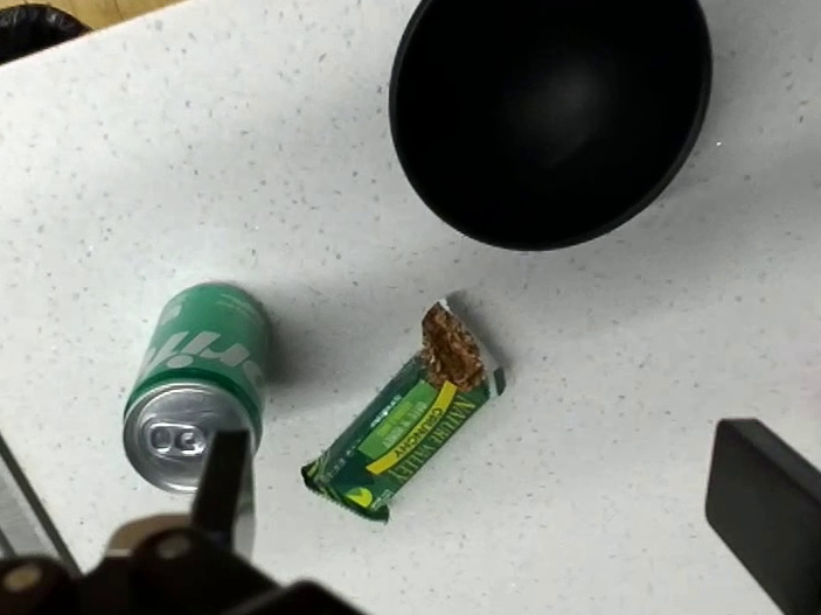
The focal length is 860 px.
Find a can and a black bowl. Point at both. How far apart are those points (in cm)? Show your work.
Can: at (197, 390), depth: about 34.0 cm
Black bowl: at (550, 71), depth: about 37.1 cm
Difference across the image: about 20.2 cm
Depth difference = 37.1 - 34.0 = 3.1 cm
Straight-line distance = sqrt(difference across the image^2 + depth difference^2) = sqrt(20.2^2 + 3.1^2) = 20.4 cm
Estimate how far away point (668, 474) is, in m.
0.483
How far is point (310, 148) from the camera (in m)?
0.394
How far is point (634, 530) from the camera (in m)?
0.500
